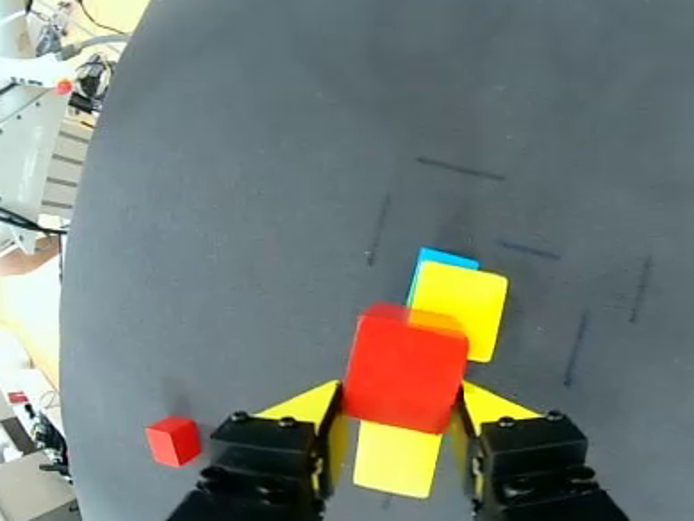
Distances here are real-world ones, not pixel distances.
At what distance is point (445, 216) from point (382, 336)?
12.9 centimetres

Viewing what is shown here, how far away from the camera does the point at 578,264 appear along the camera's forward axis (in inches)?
7.19

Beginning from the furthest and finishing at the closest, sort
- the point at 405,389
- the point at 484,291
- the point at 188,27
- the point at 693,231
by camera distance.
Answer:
the point at 188,27 > the point at 693,231 > the point at 484,291 > the point at 405,389

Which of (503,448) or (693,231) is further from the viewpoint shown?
(693,231)

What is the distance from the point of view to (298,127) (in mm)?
241

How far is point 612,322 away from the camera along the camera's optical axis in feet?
0.57

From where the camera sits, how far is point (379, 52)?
224mm

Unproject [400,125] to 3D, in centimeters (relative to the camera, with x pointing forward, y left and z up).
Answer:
(21.8, -3.1, 8.2)

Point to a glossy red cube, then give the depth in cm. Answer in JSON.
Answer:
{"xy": [404, 366], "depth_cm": 9.6}

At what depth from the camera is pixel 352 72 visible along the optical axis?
230 mm

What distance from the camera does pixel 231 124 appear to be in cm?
26.0

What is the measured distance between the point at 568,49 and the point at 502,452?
23.8 centimetres

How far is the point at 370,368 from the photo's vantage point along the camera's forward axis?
0.10 metres

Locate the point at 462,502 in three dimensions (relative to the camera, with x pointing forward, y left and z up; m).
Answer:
(0.201, -0.068, -0.159)

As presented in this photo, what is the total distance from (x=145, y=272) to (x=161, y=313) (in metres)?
0.04

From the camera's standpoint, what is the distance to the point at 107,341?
307 millimetres

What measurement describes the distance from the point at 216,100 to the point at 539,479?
302 millimetres

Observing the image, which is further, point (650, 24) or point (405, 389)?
point (650, 24)
